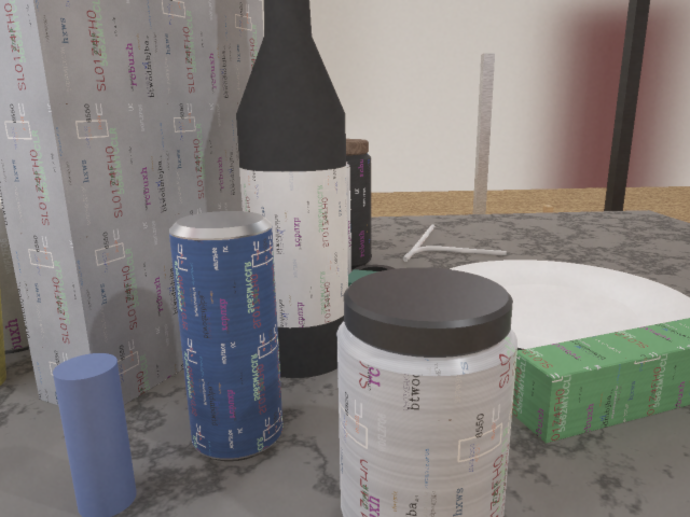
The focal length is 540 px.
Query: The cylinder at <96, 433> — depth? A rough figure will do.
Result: 254 millimeters
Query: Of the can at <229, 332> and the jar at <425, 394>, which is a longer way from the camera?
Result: The can
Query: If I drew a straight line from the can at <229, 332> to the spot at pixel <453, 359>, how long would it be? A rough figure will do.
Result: 126 millimeters
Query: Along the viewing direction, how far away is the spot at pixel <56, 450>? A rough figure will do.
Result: 320 millimeters
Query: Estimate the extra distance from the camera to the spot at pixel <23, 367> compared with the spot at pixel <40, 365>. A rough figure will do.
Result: 58 millimeters
